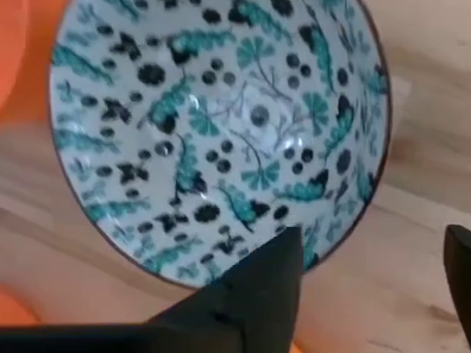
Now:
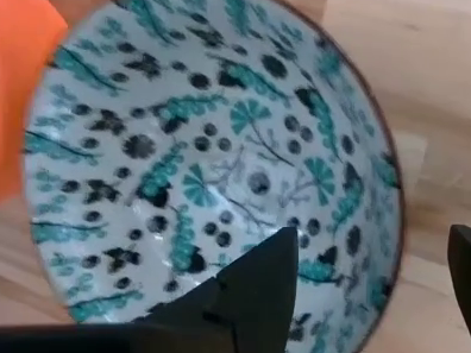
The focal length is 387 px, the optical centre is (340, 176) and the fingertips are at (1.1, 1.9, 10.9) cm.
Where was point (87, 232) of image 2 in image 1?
[102, 145]
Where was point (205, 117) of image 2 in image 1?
[213, 52]
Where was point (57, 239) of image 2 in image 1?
[77, 147]
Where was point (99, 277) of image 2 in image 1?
[111, 186]
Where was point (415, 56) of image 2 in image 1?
[405, 7]
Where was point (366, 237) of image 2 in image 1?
[355, 155]
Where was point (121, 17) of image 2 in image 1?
out of view
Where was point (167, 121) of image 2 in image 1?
[178, 53]
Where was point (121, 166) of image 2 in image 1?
[135, 91]
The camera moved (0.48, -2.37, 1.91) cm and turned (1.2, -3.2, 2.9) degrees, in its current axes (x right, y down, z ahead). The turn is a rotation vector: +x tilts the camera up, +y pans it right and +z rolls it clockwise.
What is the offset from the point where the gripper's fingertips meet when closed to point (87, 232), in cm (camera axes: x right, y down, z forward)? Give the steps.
Match in image 1: (102, 145)
Lens distortion: small
Without the rotation = (102, 145) rotated by (-1.2, 3.2, -2.9) degrees = (130, 165)
Parallax in y = 165 − 232 = -67 px
Pixels from centre = 165 − 176 = -11 px
Depth = (focal length × move down − pixels from centre × move ahead) ÷ parallax = (387 × (-2.37) − (-11) × 1.91) ÷ (-67) = (-917.19 − (-21.01)) ÷ (-67) = -896.18 ÷ (-67) = 13.4 cm
Right of the camera ≈ -8.9 cm
Down from the camera ≈ 2.0 cm
From the fingertips = (right, down, depth) − fingertips = (-8.9, 2.0, 13.4) − (1.1, 1.9, 10.9) = (-10.0, 0.1, 2.5) cm
Would the fingertips close on that exact spot? no
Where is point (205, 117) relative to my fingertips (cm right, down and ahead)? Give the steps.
Match in image 1: (213, 52)
Lens distortion: small
Without the rotation = (213, 52) rotated by (-1.2, 3.2, -2.9) degrees = (232, 69)
Parallax in y = 69 − 117 = -48 px
Pixels from centre = 69 − 176 = -107 px
Depth = (focal length × move down − pixels from centre × move ahead) ÷ parallax = (387 × (-2.37) − (-107) × 1.91) ÷ (-48) = (-917.19 − (-204.37)) ÷ (-48) = -712.82 ÷ (-48) = 14.9 cm
Right of the camera = (x − centre x) × depth ÷ focal length = (205 − 340) × 14.9 ÷ 387 = -5.2 cm
Down from the camera = (y − centre y) × depth ÷ focal length = (117 − 176) × 14.9 ÷ 387 = -2.3 cm
From the fingertips = (right, down, depth) − fingertips = (-5.2, -2.3, 14.9) − (1.1, 1.9, 10.9) = (-6.3, -4.2, 4.0) cm
Would the fingertips close on that exact spot? no
